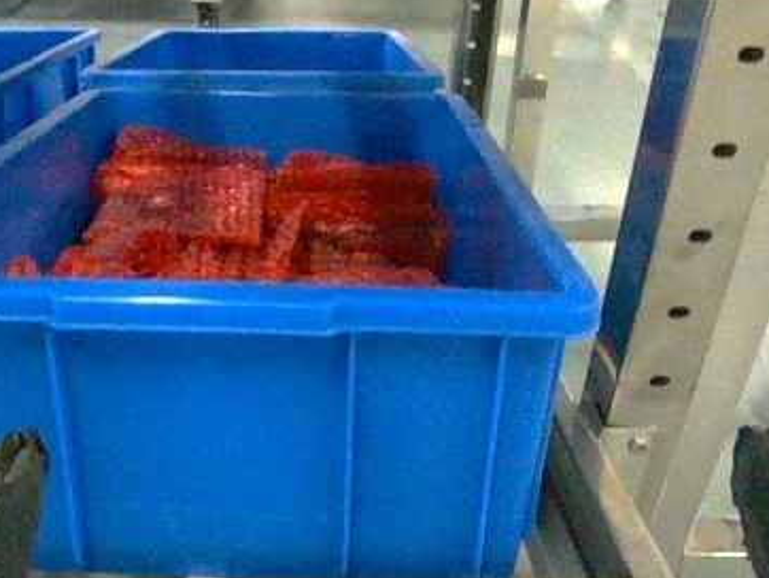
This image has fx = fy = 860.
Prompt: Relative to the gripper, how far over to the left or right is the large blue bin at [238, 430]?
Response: Left 4.5 centimeters.

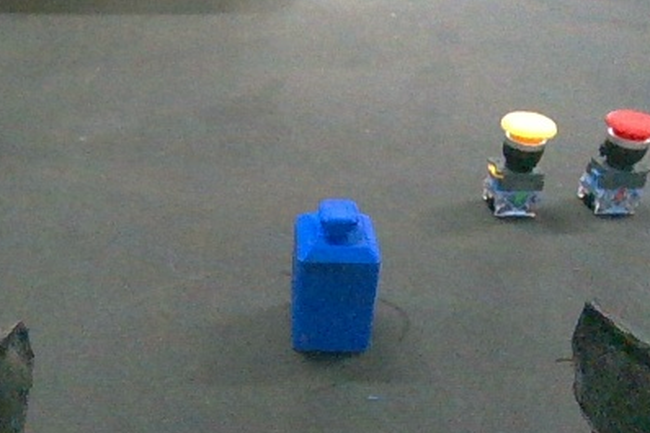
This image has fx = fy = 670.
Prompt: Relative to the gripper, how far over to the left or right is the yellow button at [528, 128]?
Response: Right 20.5 centimeters.

